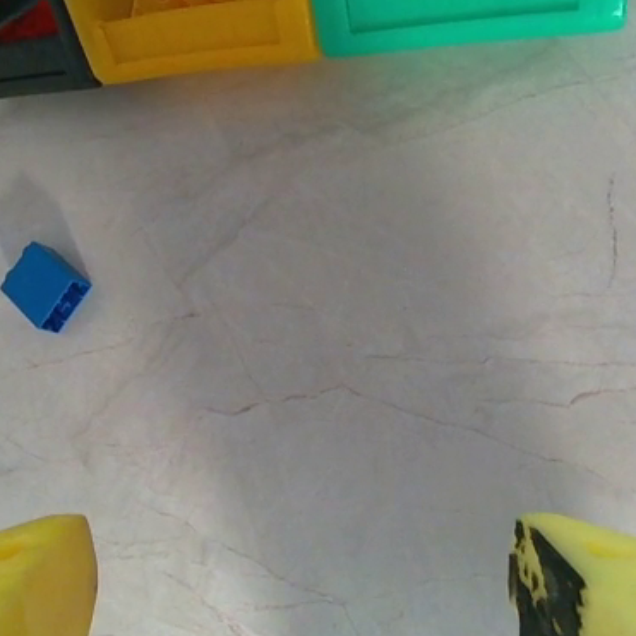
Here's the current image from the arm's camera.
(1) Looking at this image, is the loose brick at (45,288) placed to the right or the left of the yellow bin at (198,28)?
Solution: Left.
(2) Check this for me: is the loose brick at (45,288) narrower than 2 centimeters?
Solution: No.
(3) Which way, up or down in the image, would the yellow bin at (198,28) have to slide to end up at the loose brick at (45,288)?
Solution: Down.
